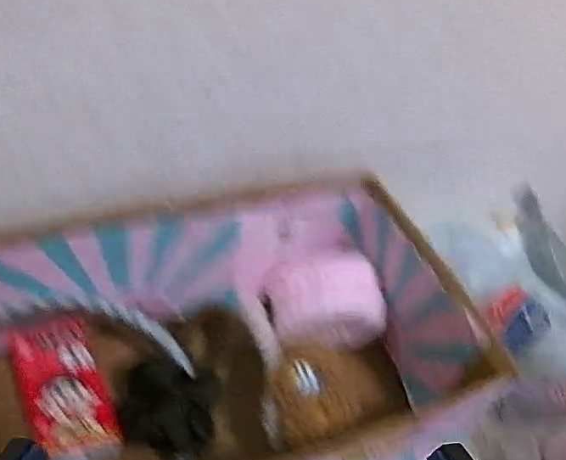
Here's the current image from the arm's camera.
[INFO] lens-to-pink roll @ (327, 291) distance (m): 0.337
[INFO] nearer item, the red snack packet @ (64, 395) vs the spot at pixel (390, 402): red snack packet @ (64, 395)
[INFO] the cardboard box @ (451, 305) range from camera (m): 0.294
